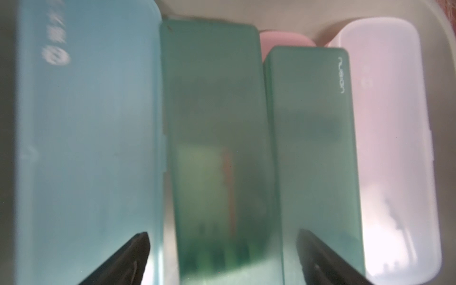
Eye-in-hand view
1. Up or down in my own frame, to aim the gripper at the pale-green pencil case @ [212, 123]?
Up
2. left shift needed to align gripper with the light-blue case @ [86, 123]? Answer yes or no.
Yes
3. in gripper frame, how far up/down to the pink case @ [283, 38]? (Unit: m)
0.106 m up
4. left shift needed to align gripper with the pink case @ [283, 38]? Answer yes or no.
No
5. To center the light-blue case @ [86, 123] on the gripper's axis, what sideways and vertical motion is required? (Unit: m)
0.100 m to the left, 0.050 m up
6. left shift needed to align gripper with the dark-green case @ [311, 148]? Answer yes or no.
No
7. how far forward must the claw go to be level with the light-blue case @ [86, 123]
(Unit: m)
0.049 m
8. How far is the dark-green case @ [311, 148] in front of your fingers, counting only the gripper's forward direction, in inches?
1.7 in
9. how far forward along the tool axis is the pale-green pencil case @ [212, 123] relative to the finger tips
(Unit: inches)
1.6 in
